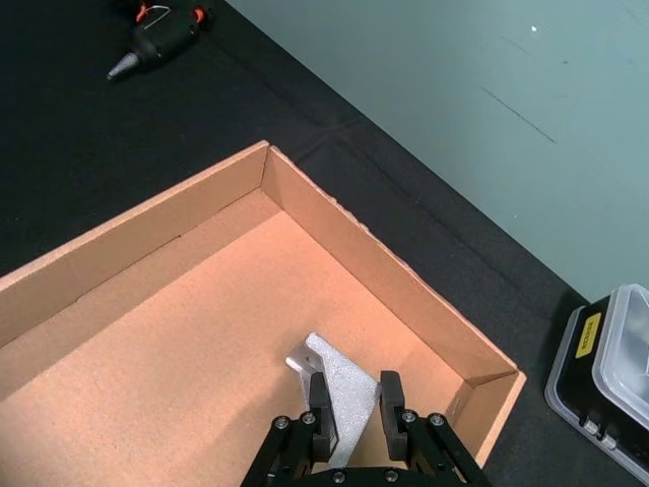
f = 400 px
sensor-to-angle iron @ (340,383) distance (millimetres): 156
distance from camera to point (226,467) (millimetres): 181
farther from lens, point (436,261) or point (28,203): point (436,261)
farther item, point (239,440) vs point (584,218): point (584,218)
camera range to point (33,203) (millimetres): 224
